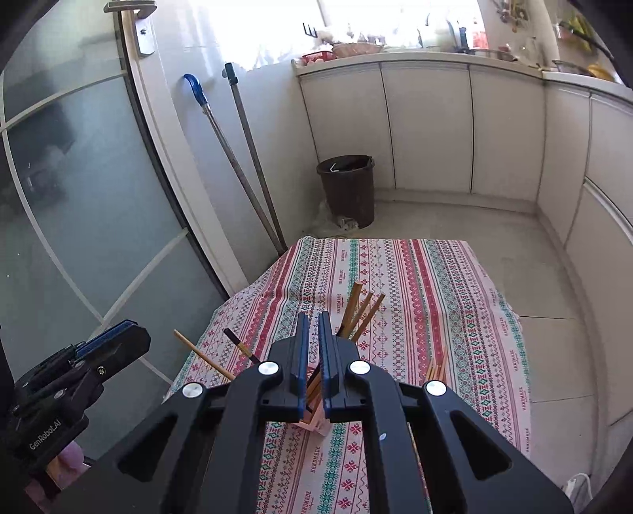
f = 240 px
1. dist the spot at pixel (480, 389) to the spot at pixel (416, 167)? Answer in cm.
105 centimeters.
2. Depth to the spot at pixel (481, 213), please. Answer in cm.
100 centimeters.
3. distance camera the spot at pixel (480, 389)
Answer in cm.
26 centimeters.
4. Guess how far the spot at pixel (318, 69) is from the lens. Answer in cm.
87 centimeters.
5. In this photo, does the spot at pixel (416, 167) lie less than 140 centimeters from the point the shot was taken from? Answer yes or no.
Yes.
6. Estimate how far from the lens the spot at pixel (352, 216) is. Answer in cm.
106 centimeters.
